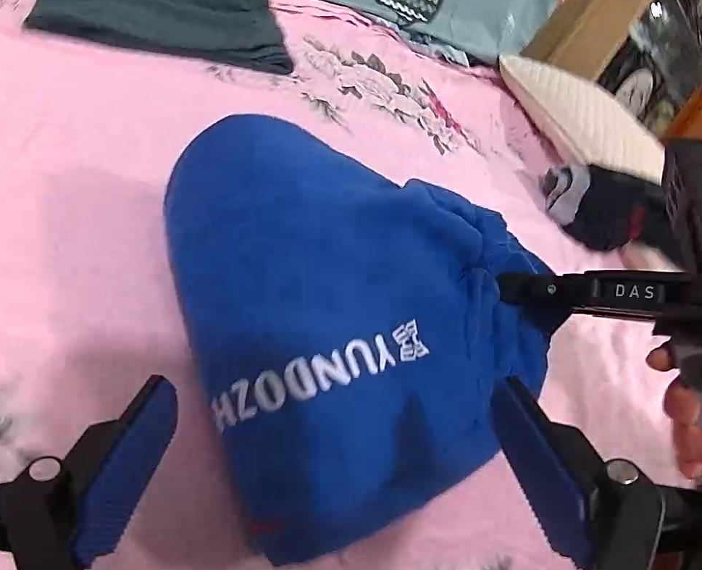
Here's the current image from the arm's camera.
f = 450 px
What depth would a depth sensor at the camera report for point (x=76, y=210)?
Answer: Approximately 20.5cm.
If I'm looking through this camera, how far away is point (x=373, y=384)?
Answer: That's 16.8cm.
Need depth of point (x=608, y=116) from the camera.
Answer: Maybe 72.1cm.
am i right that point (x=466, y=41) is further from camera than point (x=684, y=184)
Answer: yes
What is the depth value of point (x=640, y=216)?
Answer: About 55.5cm.
